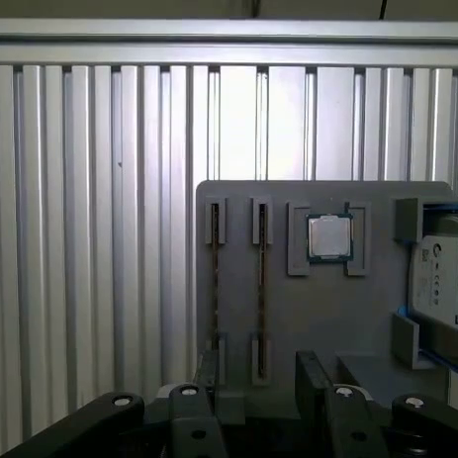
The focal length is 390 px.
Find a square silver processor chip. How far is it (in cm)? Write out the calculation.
Location: (329, 229)
Opposite edges: (329, 215), (329, 259)
Size in the image = 259 − 215 = 44 px
True size ≈ 3.4 cm
Distance from the camera = focal length × true size ÷ size in the image = 390 × 3.4 ÷ 44 = 30.1 cm
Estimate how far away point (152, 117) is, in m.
0.315
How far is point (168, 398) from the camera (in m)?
0.108
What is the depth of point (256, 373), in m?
0.306
